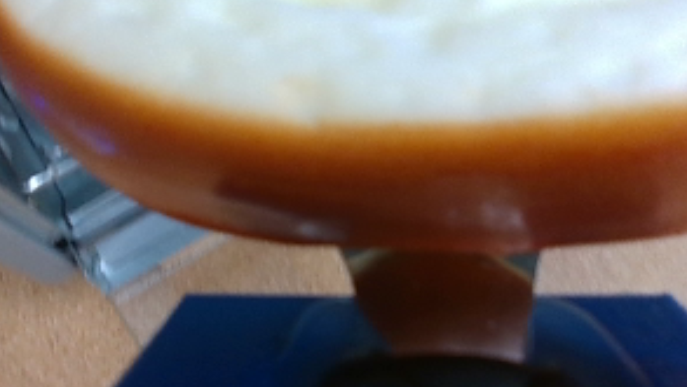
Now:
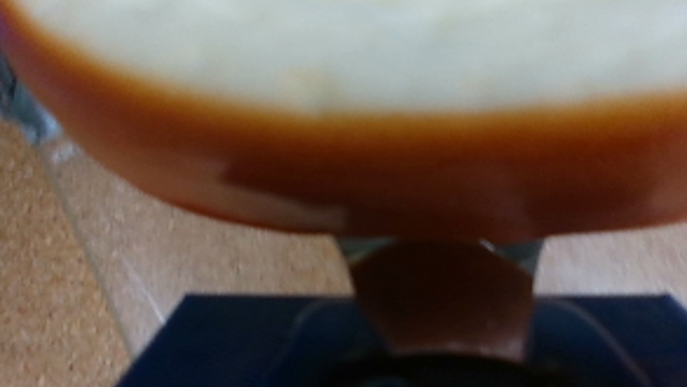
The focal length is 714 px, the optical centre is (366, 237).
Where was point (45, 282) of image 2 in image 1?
[98, 378]
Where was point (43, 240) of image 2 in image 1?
[94, 352]
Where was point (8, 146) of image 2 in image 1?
[64, 296]
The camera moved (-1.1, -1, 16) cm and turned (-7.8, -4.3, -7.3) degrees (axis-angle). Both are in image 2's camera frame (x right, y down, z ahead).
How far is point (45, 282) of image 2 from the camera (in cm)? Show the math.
In image 1: (98, 378)
Lens distortion: small
Without the rotation = (98, 378) rotated by (7.8, 4.3, 7.3) degrees = (152, 247)
Shift in x = 152 - 45 = 107 px
Pixels from centre = 152 - 366 = -214 px
Depth = (focal length * move right - pixels from centre * move ahead) / shift = (714 * (-1.1) - (-214) * 16) / 107 = (-785.4 - (-3424)) / 107 = 2638.6 / 107 = 24.7 cm
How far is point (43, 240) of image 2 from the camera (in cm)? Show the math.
In image 1: (94, 352)
Lens distortion: small
Without the rotation = (94, 352) rotated by (7.8, 4.3, 7.3) degrees = (150, 222)
Shift in x = 150 - 43 = 107 px
Pixels from centre = 150 - 366 = -216 px
Depth = (focal length * move right - pixels from centre * move ahead) / shift = (714 * (-1.1) - (-216) * 16) / 107 = (-785.4 - (-3456)) / 107 = 2670.6 / 107 = 25.0 cm
